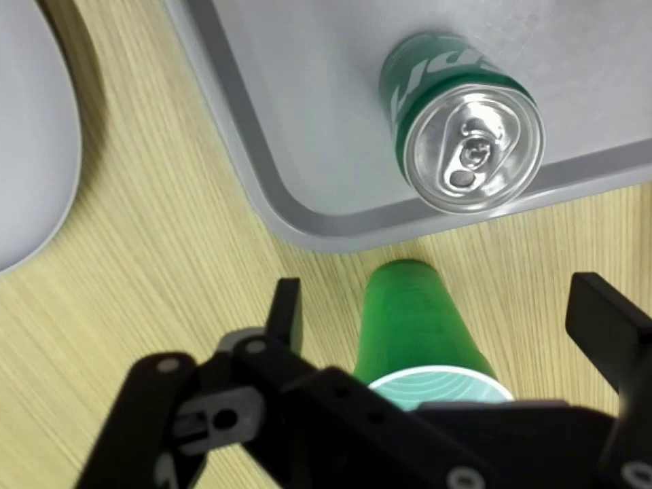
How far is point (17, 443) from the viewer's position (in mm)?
453

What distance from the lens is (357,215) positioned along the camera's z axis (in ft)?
1.046

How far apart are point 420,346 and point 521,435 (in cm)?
16.8

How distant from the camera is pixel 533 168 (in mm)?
192

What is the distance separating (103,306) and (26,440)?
0.601 ft

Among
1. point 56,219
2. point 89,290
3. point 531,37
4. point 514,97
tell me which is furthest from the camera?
point 89,290

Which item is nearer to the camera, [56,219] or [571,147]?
[571,147]

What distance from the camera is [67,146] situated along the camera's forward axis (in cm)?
29.3

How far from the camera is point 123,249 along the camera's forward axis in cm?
34.2

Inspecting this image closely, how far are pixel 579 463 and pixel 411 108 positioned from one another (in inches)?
5.45

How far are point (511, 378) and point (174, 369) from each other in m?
0.353

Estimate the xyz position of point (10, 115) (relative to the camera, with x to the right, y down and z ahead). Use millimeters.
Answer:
(-182, -75, 291)

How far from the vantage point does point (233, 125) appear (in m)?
0.277

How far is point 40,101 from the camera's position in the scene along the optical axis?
28.5cm

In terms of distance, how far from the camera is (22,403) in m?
0.426

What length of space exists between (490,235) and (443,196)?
146 millimetres

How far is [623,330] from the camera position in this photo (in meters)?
0.125

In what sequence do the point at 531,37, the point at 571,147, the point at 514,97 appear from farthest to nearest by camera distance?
the point at 571,147
the point at 531,37
the point at 514,97

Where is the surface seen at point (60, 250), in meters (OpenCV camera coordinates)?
(-0.181, 0.004, 0.344)

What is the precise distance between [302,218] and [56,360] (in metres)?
0.240

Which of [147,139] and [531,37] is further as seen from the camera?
[147,139]

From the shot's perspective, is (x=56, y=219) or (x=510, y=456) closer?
(x=510, y=456)

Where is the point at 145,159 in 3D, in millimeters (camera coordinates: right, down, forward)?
(-110, -52, 308)
